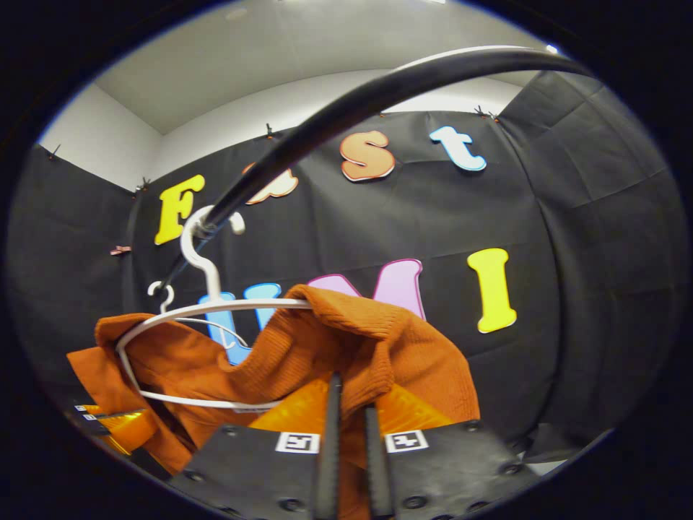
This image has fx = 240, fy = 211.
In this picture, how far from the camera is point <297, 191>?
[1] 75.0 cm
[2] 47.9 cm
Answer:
1
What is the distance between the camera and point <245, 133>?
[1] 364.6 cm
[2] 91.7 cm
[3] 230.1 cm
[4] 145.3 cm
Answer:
2
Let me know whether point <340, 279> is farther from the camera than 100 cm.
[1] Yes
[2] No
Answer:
2
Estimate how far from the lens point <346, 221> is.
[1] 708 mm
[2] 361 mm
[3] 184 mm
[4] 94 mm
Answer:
1
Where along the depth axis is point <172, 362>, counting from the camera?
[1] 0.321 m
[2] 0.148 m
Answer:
2
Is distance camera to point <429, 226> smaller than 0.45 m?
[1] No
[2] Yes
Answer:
1
